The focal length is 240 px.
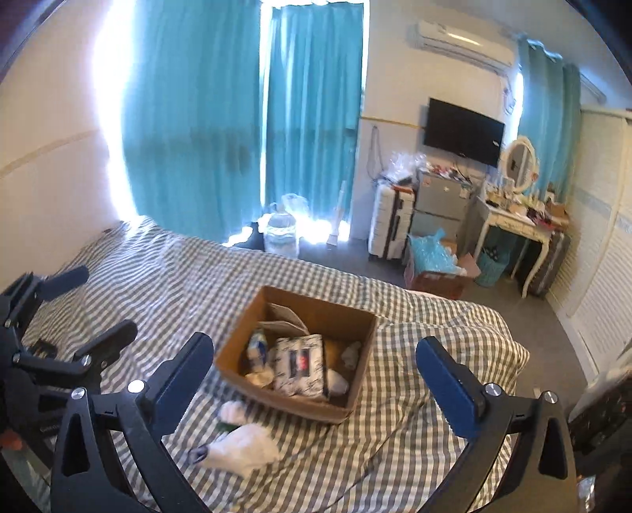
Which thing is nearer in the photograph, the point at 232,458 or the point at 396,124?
the point at 232,458

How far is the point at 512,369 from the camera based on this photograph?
32.7 cm

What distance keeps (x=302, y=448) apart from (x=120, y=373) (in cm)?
38.9

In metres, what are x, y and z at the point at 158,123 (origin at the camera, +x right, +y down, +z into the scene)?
(-0.877, -0.791, 0.984)

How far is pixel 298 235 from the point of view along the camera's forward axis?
2.02m

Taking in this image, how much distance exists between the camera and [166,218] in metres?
1.27

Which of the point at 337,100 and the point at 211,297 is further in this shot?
the point at 337,100

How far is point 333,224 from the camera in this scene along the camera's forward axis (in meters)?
2.34

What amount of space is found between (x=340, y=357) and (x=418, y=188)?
62.41 inches

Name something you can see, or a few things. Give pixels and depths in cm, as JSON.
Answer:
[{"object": "patterned tissue pack", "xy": [302, 365], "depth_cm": 37.2}, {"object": "grey-and-white checked bed", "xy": [178, 284], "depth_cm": 58.5}, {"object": "brown cardboard box", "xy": [358, 328], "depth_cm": 44.5}, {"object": "suitcase", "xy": [389, 223], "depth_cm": 179.4}, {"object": "white dressing table", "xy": [514, 225], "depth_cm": 143.1}]

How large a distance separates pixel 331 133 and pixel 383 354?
207.9 centimetres

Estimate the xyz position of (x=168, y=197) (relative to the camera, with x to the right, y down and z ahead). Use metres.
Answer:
(-0.892, -0.409, 1.244)

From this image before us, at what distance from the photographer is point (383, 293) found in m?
0.61

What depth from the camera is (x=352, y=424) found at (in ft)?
1.13

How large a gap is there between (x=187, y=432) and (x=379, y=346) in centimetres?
39.3

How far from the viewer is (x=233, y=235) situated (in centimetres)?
206.5

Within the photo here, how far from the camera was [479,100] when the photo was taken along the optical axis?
4.363ft

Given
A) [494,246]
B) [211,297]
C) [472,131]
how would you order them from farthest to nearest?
[494,246] → [472,131] → [211,297]
